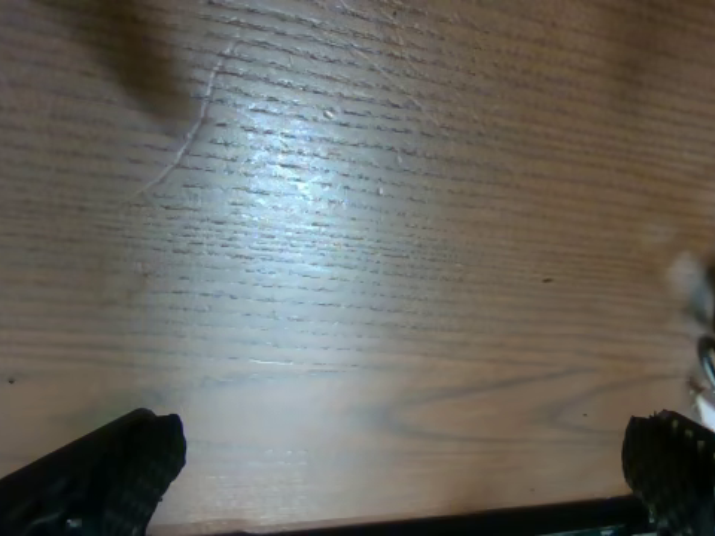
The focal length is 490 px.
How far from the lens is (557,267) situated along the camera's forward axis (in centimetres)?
16.3

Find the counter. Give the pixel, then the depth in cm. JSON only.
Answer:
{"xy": [300, 194], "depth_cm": 13.0}

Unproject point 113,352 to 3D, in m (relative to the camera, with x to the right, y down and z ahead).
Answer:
(-0.080, 0.028, 0.169)

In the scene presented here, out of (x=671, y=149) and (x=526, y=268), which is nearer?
(x=671, y=149)

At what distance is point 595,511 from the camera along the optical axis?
1.254 feet

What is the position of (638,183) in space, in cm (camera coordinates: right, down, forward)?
(8.5, -2.6, 13.8)

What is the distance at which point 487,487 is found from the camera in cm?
32.3

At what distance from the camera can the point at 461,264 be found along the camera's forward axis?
0.16 m

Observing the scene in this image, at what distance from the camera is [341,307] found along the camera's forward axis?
0.17m

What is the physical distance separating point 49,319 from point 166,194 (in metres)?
0.06

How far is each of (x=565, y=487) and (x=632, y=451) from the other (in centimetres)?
30.2

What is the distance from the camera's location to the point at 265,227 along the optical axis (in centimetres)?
13.7

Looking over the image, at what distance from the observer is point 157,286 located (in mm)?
149

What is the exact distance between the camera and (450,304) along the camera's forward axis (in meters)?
0.17

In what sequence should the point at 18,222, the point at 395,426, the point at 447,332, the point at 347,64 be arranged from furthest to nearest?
1. the point at 395,426
2. the point at 447,332
3. the point at 18,222
4. the point at 347,64

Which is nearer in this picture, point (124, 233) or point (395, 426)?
point (124, 233)

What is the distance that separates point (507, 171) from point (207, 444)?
0.18 metres

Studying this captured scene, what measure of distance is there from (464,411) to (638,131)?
0.15 meters
